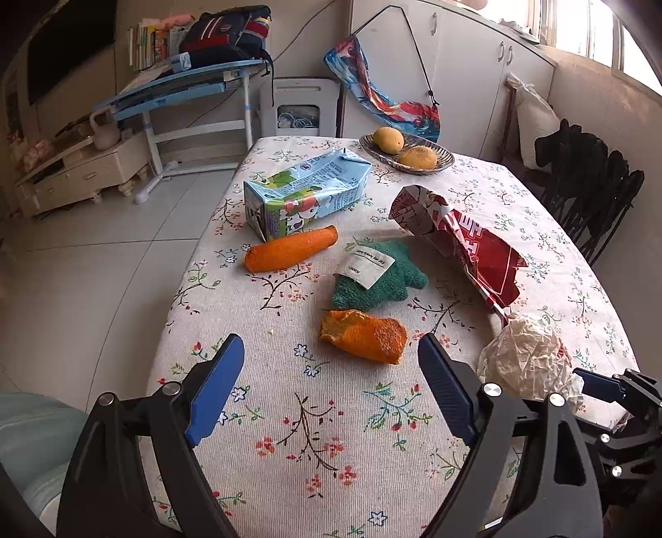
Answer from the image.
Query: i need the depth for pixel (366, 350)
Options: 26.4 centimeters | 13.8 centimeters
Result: 13.8 centimeters
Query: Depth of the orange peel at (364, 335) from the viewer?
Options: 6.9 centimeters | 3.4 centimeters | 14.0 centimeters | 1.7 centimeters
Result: 14.0 centimeters
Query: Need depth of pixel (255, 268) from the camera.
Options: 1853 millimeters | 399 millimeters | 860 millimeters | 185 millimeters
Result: 185 millimeters
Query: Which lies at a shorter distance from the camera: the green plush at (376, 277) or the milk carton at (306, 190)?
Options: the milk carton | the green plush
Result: the green plush
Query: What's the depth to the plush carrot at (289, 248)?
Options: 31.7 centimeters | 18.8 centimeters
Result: 18.8 centimeters
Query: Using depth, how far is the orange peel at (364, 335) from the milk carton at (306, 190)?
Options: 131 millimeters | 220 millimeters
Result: 131 millimeters
